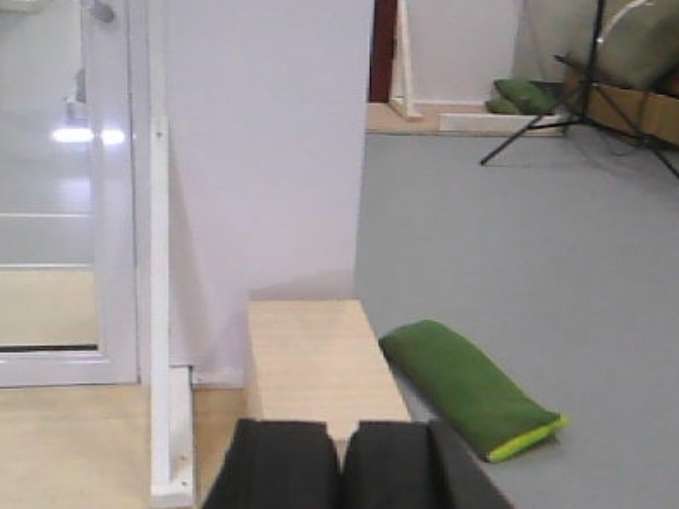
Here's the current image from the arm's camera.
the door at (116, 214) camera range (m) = 1.58
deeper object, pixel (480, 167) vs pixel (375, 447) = pixel (480, 167)
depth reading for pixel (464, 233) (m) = 2.87
